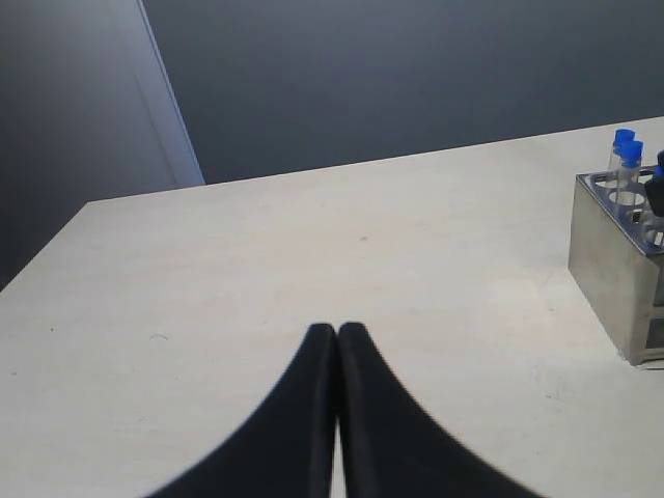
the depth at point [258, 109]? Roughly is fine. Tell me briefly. Maybe 100 centimetres.
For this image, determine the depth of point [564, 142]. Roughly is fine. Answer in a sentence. That's 68 centimetres.
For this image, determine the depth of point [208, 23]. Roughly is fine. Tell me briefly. Somewhere near 91 centimetres.
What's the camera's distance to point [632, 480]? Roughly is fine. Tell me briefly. Maybe 28 centimetres.
